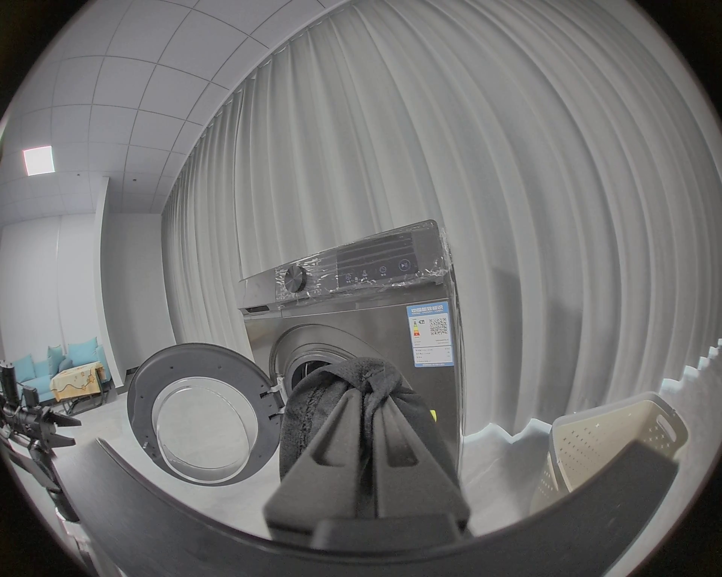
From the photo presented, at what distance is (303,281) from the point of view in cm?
40.0

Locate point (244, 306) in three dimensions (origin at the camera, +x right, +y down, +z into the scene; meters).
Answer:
(-0.351, 0.054, 0.529)

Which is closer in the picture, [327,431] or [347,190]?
[327,431]

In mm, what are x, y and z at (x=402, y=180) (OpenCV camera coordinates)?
(167, -450, 741)

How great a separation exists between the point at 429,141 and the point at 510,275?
1.894 ft

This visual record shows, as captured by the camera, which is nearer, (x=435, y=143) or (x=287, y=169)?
(x=435, y=143)

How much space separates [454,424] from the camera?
29.8 cm

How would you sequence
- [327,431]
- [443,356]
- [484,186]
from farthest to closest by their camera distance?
[484,186] > [443,356] > [327,431]

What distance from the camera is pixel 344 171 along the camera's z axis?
83.6 cm

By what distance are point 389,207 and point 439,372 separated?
2.122ft

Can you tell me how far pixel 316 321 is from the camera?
41.1cm

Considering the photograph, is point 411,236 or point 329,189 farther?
point 329,189

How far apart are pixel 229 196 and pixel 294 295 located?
1.35 meters

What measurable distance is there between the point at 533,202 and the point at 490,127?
32.1cm

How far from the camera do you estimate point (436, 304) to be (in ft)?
0.97

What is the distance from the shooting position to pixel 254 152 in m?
1.04

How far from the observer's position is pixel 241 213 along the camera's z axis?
3.710ft

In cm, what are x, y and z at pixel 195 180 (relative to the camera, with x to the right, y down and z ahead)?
(-185.0, -120.8, 157.6)

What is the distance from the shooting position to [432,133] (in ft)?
2.02

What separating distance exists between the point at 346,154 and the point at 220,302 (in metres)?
1.49

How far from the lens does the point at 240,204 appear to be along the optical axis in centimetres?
112.7

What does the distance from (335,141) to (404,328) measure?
3.166 ft

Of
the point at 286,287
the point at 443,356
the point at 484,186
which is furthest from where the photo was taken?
the point at 484,186
